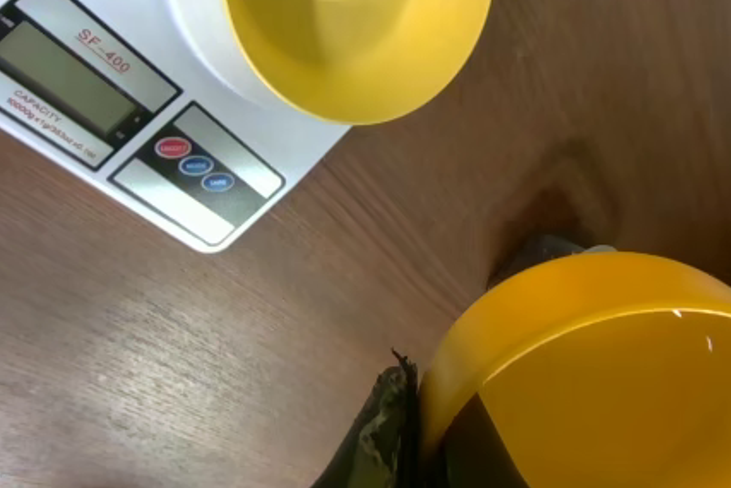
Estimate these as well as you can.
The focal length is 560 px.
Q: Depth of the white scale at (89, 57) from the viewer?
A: 23.2 centimeters.
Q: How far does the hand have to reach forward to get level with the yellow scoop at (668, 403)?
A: 1.5 centimeters.
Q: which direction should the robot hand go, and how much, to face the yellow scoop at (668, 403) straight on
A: 5.0 centimeters right / 1.7 centimeters down.
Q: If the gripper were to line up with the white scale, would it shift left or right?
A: Left.
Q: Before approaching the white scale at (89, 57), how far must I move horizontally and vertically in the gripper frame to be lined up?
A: 14.5 centimeters left / 2.5 centimeters up.
